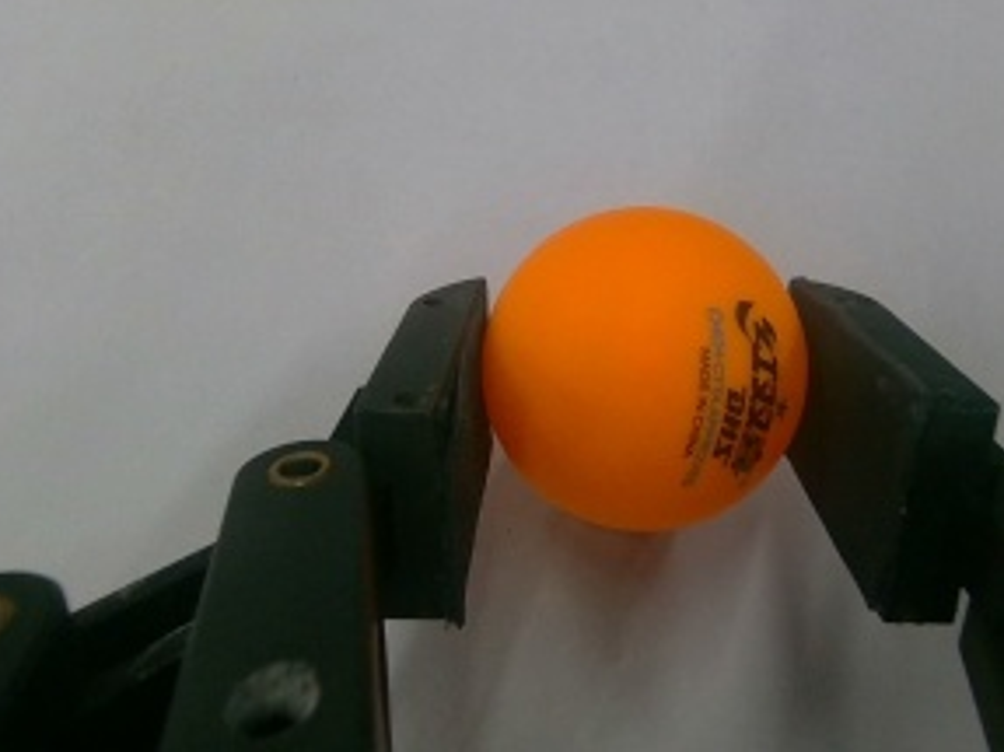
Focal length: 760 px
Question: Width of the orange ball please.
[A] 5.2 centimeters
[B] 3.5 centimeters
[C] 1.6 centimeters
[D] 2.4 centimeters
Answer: [B] 3.5 centimeters

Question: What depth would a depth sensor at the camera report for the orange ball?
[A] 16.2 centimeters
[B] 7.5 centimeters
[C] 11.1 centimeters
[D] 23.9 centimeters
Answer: [B] 7.5 centimeters

